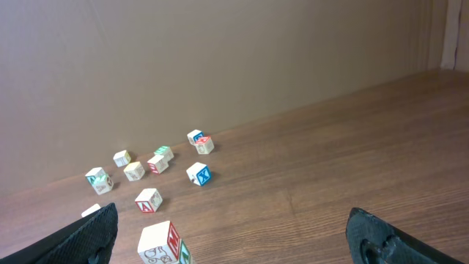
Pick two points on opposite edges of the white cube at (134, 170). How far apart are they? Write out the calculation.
Real span ~ 4.1 cm
Edges: (126, 175), (143, 167)
Apparent span = sqrt((143 - 126)**2 + (175 - 167)**2) = 19 px
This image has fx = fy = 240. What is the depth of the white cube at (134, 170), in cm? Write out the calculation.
Distance from the camera = focal length * real span / apparent span = 240 * 4.1 / 19 = 51.8 cm
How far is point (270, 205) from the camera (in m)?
0.353
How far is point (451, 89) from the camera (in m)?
0.494
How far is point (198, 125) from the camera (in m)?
0.641
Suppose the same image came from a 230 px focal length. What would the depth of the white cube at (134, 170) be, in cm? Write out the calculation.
Distance from the camera = focal length * real span / apparent span = 230 * 4.1 / 19 = 49.6 cm
